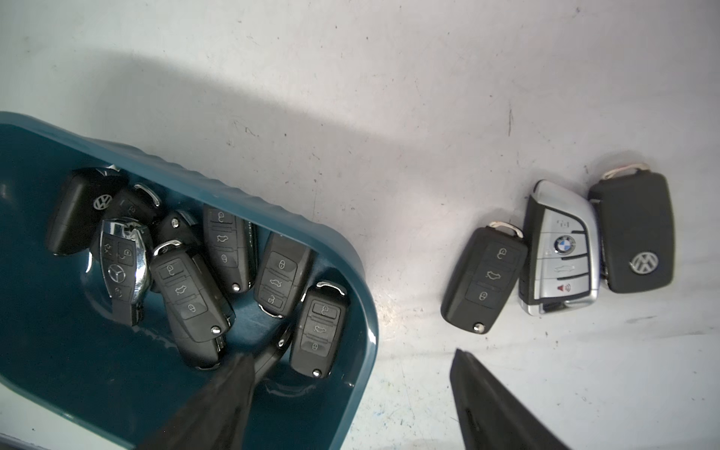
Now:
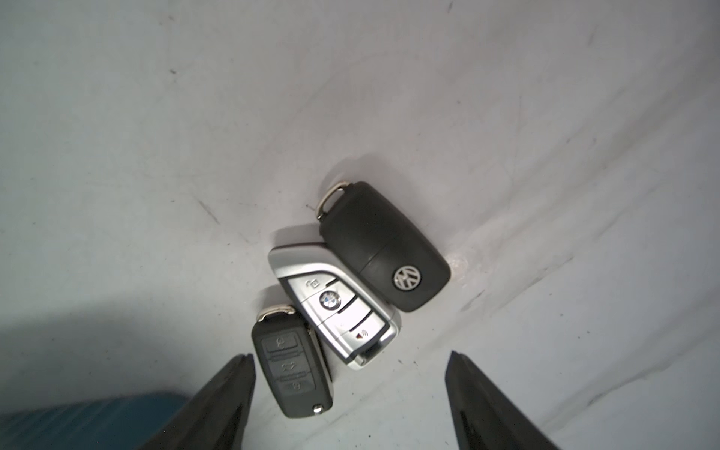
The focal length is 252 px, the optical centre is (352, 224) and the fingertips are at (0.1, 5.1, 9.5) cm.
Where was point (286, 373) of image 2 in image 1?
[485, 280]
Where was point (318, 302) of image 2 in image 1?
[554, 240]
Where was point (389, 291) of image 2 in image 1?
[616, 265]
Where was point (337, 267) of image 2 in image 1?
[591, 223]
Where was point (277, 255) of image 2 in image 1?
[550, 186]
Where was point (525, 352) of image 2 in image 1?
[643, 388]
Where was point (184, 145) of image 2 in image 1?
[538, 65]
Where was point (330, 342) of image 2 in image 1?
[534, 279]
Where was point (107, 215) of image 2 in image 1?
[433, 71]
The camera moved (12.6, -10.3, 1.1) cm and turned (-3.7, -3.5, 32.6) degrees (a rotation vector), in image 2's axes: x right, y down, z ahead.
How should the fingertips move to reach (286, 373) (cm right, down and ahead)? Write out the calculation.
In image 1: (485, 280)
Lens distortion: small
With the camera's turn undone = (485, 280) rotated by (3.7, 3.5, -32.6) degrees = (509, 179)
Parallax in x = 509 − 286 = 223 px
Pixels from centre = 509 − 352 = 157 px
Depth = (focal length × move right − pixels from centre × move ahead) / parallax = (252 × 12.6 − 157 × 1.1) / 223 = (3175.2 − 172.7) / 223 = 3002.5 / 223 = 13.5 cm
Right of the camera ≈ -3.5 cm
Down from the camera ≈ 7.4 cm
From the fingertips = (right, down, depth) − fingertips = (-3.5, 7.4, 13.5) − (0.1, 5.1, 9.5) = (-3.6, 2.3, 4.0) cm
If I closed now, would that point be between the fingertips? no
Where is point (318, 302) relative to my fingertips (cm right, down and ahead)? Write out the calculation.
In image 1: (554, 240)
Lens distortion: small
With the camera's turn undone = (554, 240) rotated by (3.7, 3.5, -32.6) degrees = (553, 102)
Parallax in x = 553 − 318 = 235 px
Pixels from centre = 553 − 352 = 201 px
Depth = (focal length × move right − pixels from centre × move ahead) / parallax = (252 × 12.6 − 201 × 1.1) / 235 = (3175.2 − 221.1) / 235 = 2954.1 / 235 = 12.6 cm
Right of the camera ≈ -1.7 cm
Down from the camera ≈ 3.6 cm
From the fingertips = (right, down, depth) − fingertips = (-1.7, 3.6, 12.6) − (0.1, 5.1, 9.5) = (-1.8, -1.5, 3.1) cm
If I closed now, would that point be between the fingertips? no
